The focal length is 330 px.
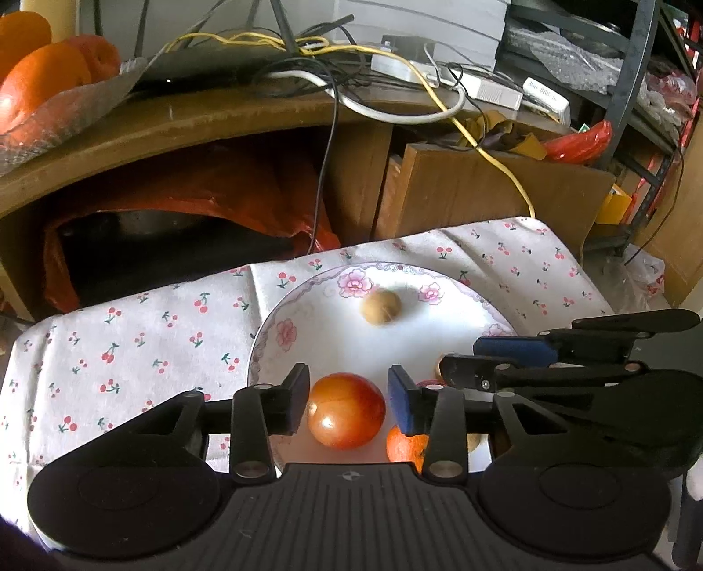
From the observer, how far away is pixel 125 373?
19.5cm

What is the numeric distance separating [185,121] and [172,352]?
169 mm

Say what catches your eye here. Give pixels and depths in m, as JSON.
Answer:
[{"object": "mandarin", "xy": [404, 446], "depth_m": 0.160}, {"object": "red-orange fruit", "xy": [345, 411], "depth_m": 0.161}]

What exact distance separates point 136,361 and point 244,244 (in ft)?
0.59

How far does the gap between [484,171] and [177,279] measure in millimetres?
338

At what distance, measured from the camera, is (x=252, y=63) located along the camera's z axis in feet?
0.80

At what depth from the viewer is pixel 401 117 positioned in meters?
0.25

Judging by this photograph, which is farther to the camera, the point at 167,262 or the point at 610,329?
the point at 167,262

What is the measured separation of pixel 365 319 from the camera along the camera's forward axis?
0.791 ft

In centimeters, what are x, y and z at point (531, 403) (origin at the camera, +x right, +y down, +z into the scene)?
(5.4, 3.2, 8.3)

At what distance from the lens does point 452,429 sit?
7.6 centimetres

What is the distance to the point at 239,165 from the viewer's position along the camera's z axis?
0.33 m

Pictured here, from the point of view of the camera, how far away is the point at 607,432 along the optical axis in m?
0.07

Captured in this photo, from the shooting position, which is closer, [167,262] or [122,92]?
[122,92]

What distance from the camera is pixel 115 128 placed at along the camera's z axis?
0.18 m

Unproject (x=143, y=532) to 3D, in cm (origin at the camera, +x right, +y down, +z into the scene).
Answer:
(-3.5, 4.0, 3.7)

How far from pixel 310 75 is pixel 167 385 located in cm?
28.5

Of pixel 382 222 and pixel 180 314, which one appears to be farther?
pixel 382 222
